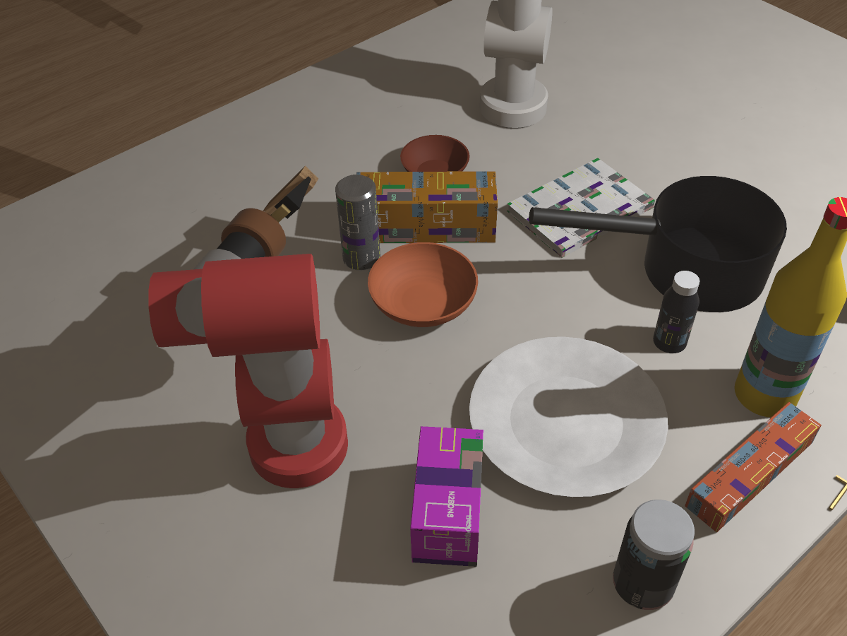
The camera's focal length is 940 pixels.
Query: Can you measure the box at (752, 466) to the spot at (177, 567)?
Result: approx. 2.1 ft
Query: farther from camera: the book at (581, 196) or the box at (752, 466)?
Result: the book
Query: What's the range from the camera to the can at (358, 221)?
Result: approx. 4.0 ft
Query: the spot at (342, 225) vs the spot at (177, 567), which is further away
Result: the spot at (342, 225)
Query: Would you say the spot at (613, 420) or the spot at (495, 273) is farther from the camera?
Result: the spot at (495, 273)
